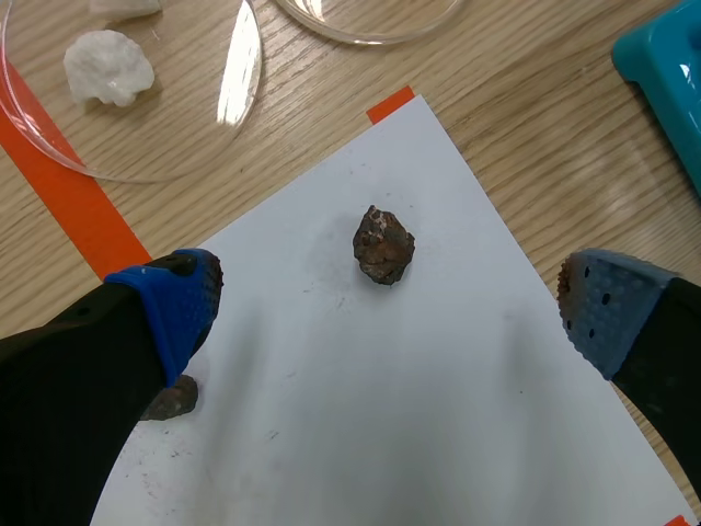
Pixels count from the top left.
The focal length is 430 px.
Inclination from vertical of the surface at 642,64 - 9 degrees
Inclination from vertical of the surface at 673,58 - 85 degrees
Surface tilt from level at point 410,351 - 0 degrees
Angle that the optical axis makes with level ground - 87 degrees
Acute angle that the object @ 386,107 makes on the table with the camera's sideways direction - 34 degrees
